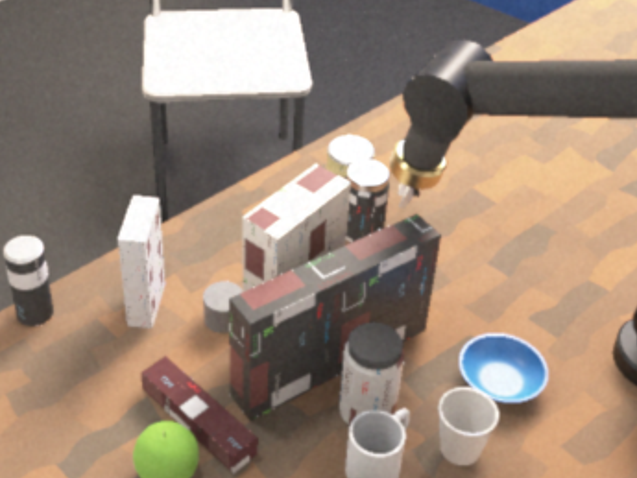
[request] Is point (492, 355) less than 300 centimetres from the camera? Format: JSON
[reply] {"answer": true}
[request] Is the mug seen at (377, 440) less than 300 centimetres from the camera? Format: JSON
[reply] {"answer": true}
[request] Is the box seen at (200, 414) less than 51 centimetres from the camera? Format: JSON
[reply] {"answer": false}
[request] Is point (218, 19) less than 400 centimetres from the camera? Format: JSON
[reply] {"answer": true}
[request] Is point (619, 203) less than 90 centimetres from the camera? Format: JSON
[reply] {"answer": false}
[request] Is the can seen at (28, 281) less than 67 centimetres from the camera? Format: JSON
[reply] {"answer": false}
[request] Kindly provide the distance between the box seen at (200, 414) and the jar seen at (372, 371). [cm] Format: JSON
[reply] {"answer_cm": 23}
